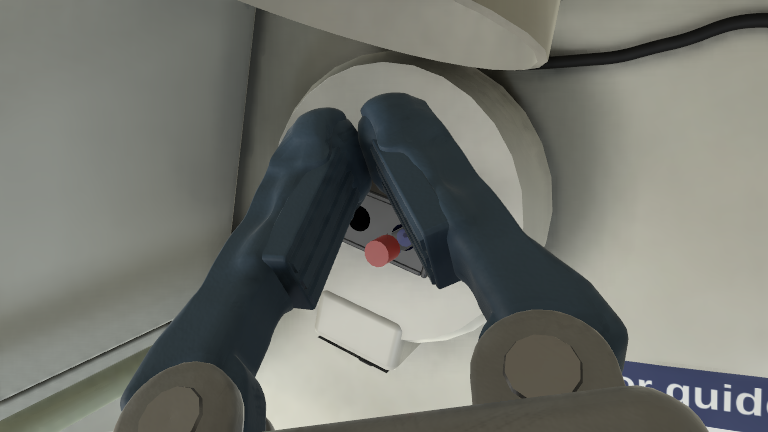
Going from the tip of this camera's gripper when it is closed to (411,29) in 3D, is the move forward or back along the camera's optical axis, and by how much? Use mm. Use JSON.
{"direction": "forward", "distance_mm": 126}

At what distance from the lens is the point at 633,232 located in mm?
273

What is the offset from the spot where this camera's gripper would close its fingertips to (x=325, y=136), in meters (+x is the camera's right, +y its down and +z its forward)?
(-0.008, 0.002, -0.015)

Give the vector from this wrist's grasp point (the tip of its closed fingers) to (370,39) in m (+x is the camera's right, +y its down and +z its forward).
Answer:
(-0.002, -0.068, 0.133)

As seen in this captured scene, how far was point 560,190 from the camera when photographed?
0.286m

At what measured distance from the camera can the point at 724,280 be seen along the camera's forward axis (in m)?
0.258

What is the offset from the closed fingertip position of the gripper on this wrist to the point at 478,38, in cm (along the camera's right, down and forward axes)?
(4.5, -5.8, 10.3)

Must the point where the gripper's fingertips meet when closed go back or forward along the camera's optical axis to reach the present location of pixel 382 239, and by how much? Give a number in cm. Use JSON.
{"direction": "forward", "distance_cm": 10.9}

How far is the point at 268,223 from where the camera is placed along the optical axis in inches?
3.81

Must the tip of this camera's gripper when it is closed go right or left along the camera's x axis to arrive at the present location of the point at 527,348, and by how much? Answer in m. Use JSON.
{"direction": "right", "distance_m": 0.022}

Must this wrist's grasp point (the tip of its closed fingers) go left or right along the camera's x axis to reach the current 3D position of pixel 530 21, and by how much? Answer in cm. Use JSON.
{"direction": "right", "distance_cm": 4.3}

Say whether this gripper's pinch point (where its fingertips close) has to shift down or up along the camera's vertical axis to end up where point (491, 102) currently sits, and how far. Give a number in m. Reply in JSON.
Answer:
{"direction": "up", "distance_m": 0.036}

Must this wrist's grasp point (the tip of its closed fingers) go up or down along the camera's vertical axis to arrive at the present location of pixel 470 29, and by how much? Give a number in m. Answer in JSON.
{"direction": "up", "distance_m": 0.063}

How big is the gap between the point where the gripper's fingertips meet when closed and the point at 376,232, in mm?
140

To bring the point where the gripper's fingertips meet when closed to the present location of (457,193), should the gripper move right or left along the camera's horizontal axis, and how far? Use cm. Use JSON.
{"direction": "right", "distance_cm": 1.7}

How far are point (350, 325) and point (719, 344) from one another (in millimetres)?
194

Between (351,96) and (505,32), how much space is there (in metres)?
0.095

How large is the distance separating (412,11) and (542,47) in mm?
112

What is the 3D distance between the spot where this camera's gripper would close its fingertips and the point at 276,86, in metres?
0.260

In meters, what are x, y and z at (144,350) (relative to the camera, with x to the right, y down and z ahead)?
(-0.137, 0.077, 0.300)
